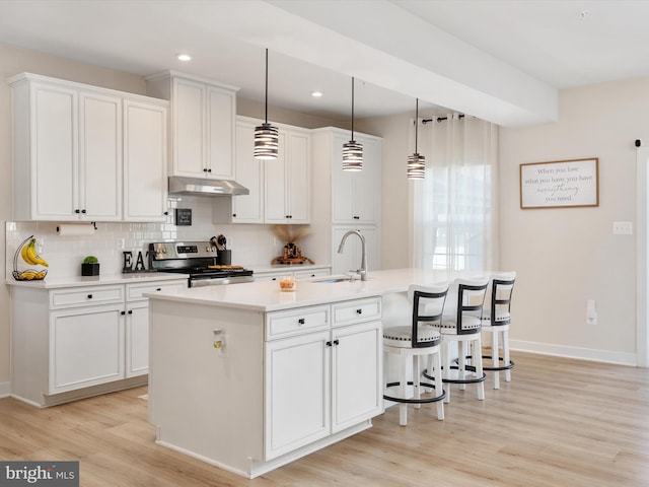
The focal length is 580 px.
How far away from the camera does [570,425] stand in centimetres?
388

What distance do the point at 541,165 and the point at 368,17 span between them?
3.36 m

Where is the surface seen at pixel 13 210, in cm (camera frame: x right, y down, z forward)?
(-245, -26, 457)

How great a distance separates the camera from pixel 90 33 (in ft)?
14.2

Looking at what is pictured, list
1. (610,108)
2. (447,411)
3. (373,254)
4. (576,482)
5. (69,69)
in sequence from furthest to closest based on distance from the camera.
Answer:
(373,254), (610,108), (69,69), (447,411), (576,482)

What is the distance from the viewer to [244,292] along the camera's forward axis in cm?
350

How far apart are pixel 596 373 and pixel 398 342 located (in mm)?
2580

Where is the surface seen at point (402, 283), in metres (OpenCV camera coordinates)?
(0.56, 0.29, 4.20)

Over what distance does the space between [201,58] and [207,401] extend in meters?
3.01

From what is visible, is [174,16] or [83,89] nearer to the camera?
[174,16]

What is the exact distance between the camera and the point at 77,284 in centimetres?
439

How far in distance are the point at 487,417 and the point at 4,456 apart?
10.0 feet

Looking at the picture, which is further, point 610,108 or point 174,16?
point 610,108

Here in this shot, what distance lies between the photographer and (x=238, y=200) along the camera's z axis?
6043 mm

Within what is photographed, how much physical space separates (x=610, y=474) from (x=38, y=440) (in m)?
3.34

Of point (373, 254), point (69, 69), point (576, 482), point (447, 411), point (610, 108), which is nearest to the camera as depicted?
point (576, 482)

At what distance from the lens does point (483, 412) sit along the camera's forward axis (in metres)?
4.15

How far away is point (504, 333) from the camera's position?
481cm

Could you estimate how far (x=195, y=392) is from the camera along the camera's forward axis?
10.9 ft

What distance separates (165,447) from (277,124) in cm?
393

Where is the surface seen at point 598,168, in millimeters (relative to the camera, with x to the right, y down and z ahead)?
(2785, -757, 5887)

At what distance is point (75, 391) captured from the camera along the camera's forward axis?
14.8 feet
